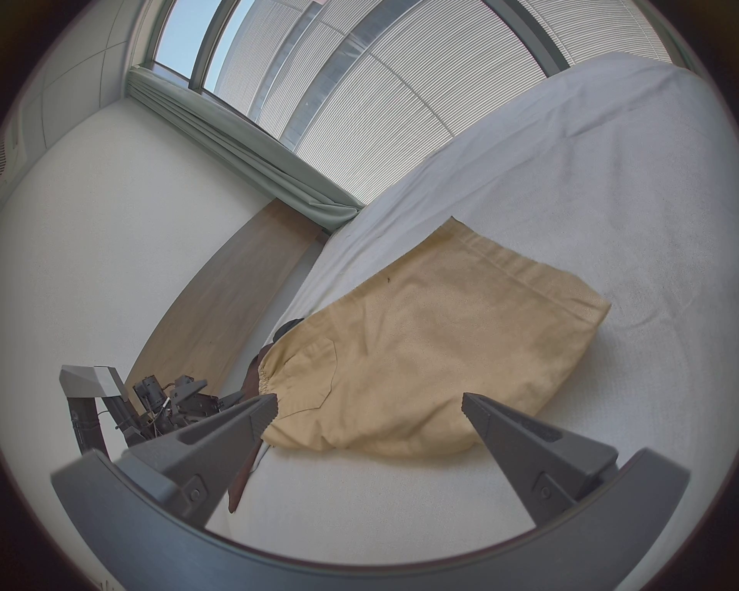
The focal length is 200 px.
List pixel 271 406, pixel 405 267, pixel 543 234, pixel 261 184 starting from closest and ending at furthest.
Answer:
pixel 271 406 → pixel 543 234 → pixel 405 267 → pixel 261 184

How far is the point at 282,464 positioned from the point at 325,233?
131.5 centimetres

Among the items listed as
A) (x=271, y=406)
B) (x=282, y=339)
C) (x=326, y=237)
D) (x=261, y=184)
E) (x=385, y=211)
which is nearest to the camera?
(x=271, y=406)

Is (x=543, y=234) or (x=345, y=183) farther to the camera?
(x=345, y=183)

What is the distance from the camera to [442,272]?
241mm

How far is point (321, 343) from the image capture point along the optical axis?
330 millimetres

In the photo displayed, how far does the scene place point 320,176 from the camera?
1.042 metres

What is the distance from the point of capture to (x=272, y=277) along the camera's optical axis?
1.034 metres

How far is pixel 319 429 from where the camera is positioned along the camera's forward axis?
0.212m

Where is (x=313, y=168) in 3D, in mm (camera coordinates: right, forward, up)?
(-321, 1009, 738)

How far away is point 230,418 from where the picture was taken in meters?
0.057

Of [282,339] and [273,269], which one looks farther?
[273,269]

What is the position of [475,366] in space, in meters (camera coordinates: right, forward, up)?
(0.077, 0.128, -0.050)

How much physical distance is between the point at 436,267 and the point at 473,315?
0.345 ft

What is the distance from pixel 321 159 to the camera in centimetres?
103.1

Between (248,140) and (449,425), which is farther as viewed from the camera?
(248,140)

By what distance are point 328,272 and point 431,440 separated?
0.649 m

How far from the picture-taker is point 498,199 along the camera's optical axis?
24.0 centimetres

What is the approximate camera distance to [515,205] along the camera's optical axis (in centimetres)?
20.6

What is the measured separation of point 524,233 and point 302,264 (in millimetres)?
1166

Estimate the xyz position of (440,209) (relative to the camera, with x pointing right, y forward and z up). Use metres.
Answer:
(0.142, 0.362, 0.173)

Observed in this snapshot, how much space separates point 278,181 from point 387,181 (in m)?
0.648

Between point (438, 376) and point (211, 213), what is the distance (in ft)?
4.452
